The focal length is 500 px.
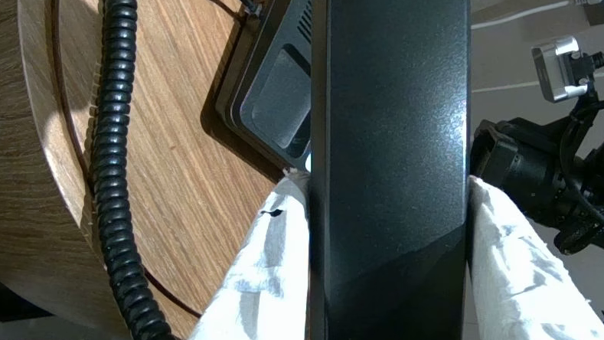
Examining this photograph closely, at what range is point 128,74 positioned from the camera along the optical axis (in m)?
0.27

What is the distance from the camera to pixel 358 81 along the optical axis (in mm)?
96

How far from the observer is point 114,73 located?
268mm

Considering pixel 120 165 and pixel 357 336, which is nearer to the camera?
pixel 357 336

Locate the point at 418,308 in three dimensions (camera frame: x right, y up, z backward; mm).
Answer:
(23, -27, -92)

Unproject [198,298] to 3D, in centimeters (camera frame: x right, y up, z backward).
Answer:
(-6.4, -8.2, -31.4)

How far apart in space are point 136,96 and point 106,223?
7.7 cm

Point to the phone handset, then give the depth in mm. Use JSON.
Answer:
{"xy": [386, 125], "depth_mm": 96}

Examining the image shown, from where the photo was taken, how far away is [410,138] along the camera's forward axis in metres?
0.10

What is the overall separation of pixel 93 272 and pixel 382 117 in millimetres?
220

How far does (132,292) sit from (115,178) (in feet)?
0.19

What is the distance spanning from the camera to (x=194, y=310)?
0.31m

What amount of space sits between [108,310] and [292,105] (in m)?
0.17

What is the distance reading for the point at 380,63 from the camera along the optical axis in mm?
96

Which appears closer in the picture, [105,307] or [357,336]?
[357,336]

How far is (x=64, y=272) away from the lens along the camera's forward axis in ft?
0.92

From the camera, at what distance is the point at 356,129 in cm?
9.6
